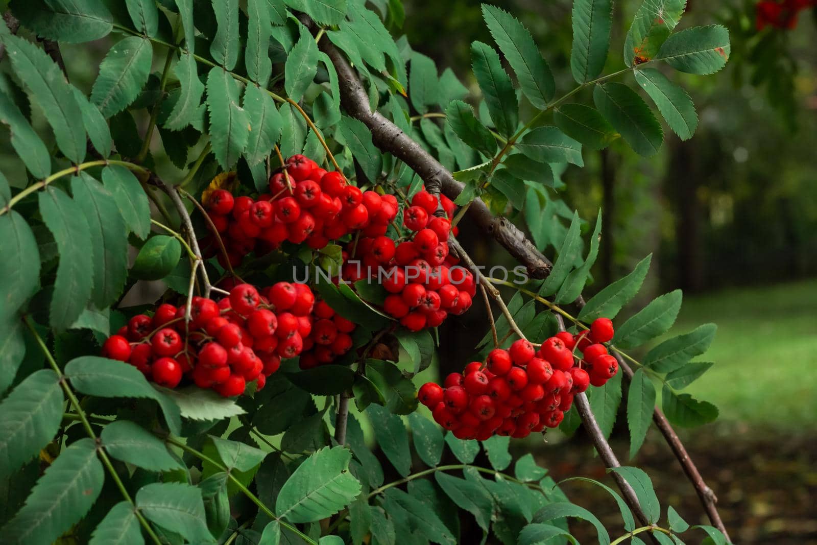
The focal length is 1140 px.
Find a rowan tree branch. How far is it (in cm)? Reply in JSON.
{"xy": [481, 216], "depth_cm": 58.9}
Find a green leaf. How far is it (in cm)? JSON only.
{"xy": [69, 257], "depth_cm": 45.1}
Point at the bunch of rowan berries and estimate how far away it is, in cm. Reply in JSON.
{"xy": [218, 337], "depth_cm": 46.7}
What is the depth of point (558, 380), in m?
0.529
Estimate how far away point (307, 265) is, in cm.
54.7
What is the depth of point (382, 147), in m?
0.607
